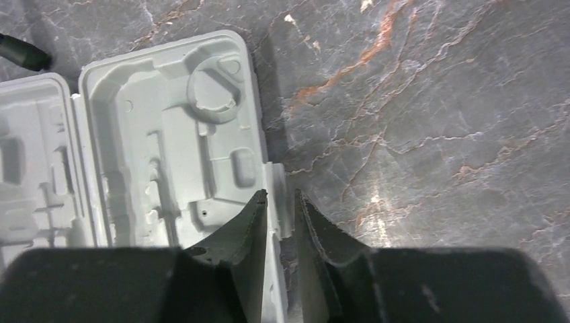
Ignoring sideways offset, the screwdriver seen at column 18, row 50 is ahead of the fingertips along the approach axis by 0.110 m.
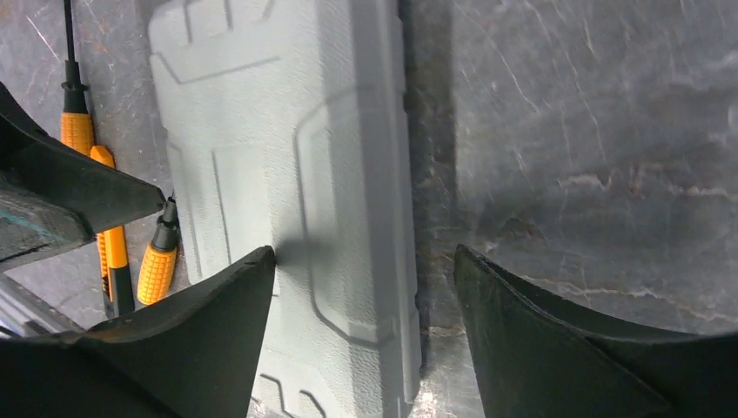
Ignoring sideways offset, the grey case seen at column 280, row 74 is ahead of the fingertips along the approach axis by 0.040 m.
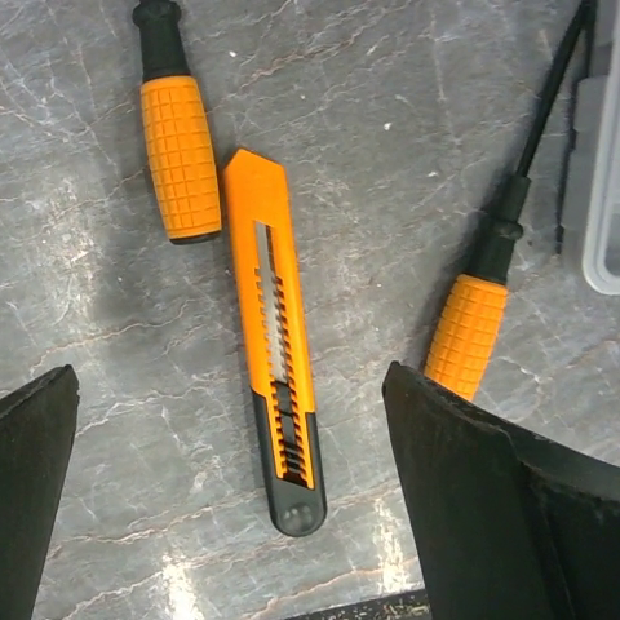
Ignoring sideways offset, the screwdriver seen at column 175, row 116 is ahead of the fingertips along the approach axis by 0.084 m.
